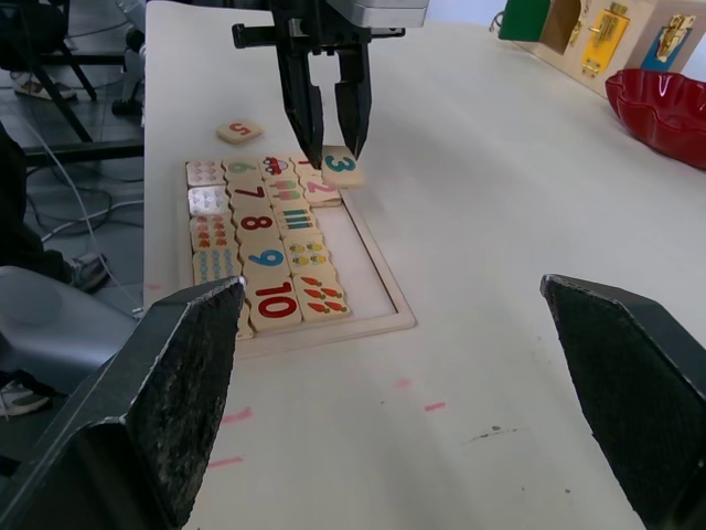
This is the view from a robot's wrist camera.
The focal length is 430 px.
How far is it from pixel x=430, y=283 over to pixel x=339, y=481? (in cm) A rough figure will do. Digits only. 14
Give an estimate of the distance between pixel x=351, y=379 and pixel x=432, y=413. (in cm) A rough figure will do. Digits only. 4
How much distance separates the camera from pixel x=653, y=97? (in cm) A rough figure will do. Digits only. 55
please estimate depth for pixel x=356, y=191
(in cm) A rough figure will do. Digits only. 35
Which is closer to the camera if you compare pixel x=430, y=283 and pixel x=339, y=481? pixel x=339, y=481
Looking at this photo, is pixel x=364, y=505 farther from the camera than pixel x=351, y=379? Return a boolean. False
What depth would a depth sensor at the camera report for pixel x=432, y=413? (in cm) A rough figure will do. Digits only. 21
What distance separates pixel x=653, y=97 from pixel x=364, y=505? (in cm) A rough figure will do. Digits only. 62
